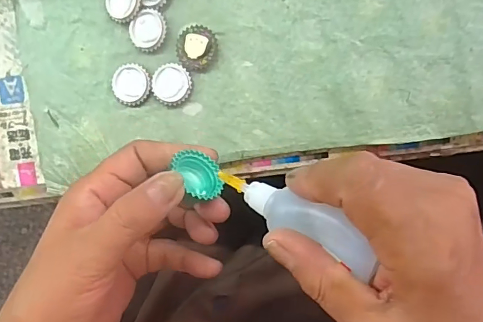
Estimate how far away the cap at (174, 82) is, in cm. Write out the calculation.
Edges: (171, 62), (171, 106)
Real size ≈ 3.0 cm
Apparent size = 106 − 62 = 44 px
Focal length ≈ 440 px
Depth = focal length × real size ÷ apparent size = 440 × 3.0 ÷ 44 = 30.0 cm
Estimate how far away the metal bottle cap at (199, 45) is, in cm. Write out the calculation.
Edges: (196, 24), (196, 72)
Real size ≈ 3.2 cm
Apparent size = 72 − 24 = 48 px
Depth = focal length × real size ÷ apparent size = 440 × 3.2 ÷ 48 = 29.3 cm
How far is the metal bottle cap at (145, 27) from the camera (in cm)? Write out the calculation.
Edges: (148, 8), (148, 52)
Real size ≈ 3.0 cm
Apparent size = 52 − 8 = 44 px
Depth = focal length × real size ÷ apparent size = 440 × 3.0 ÷ 44 = 30.0 cm
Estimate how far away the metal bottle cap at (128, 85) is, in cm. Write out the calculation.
Edges: (131, 63), (131, 107)
Real size ≈ 3.0 cm
Apparent size = 107 − 63 = 44 px
Depth = focal length × real size ÷ apparent size = 440 × 3.0 ÷ 44 = 30.0 cm
